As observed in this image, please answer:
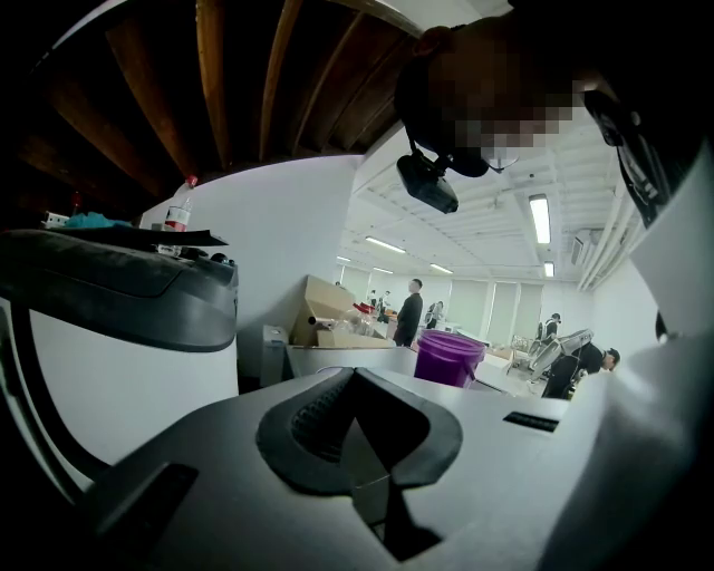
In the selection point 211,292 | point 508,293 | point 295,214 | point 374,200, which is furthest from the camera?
point 508,293

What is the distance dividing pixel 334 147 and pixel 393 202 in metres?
1.468

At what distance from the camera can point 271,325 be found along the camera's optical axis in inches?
51.89

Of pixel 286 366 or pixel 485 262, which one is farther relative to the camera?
pixel 485 262

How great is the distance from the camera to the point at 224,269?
284 mm

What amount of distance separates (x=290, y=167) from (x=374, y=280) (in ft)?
15.989

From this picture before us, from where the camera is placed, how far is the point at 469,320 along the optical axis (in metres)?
4.787

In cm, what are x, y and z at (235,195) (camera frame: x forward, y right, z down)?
(104.6, -88.5, -68.3)

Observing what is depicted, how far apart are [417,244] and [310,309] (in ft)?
12.000

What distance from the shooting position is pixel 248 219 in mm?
1130

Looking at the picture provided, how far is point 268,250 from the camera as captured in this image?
1249 mm

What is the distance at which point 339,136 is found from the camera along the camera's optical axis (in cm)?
118.8

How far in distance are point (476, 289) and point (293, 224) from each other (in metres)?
5.582

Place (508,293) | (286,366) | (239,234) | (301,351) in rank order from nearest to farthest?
(286,366) → (301,351) → (239,234) → (508,293)

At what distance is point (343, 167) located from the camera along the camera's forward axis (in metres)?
1.476

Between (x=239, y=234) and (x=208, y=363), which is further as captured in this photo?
(x=239, y=234)

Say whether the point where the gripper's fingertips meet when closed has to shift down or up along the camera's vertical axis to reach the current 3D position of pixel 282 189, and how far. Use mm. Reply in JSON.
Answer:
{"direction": "up", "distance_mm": 848}

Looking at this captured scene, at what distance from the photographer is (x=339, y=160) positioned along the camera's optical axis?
4.711 ft

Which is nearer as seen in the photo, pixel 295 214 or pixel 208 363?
pixel 208 363

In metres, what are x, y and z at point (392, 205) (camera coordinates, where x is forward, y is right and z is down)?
(2.521, 0.639, -1.278)

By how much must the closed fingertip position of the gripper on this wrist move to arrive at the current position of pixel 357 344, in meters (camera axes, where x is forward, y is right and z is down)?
(0.745, 0.020, 0.257)

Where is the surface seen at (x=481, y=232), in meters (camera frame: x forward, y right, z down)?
(2.572, 2.361, -0.965)

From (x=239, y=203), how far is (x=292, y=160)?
56.4 cm

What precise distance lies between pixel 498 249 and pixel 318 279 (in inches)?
150.33

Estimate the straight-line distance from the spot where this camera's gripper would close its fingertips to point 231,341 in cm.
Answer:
24.9

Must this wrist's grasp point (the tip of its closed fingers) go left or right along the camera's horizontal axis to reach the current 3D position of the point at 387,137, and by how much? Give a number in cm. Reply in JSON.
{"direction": "right", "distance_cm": 29.0}

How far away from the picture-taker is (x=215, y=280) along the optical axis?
23.5 centimetres
